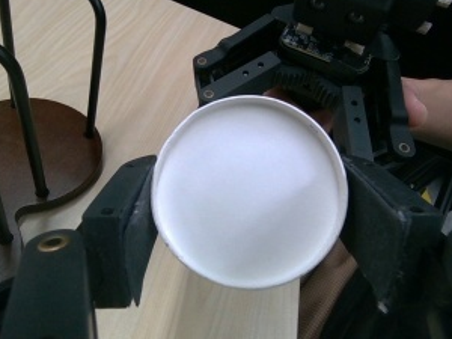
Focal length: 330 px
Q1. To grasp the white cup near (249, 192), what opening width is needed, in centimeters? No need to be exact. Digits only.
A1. 5

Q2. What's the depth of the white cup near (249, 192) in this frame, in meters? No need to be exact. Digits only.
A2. 0.08

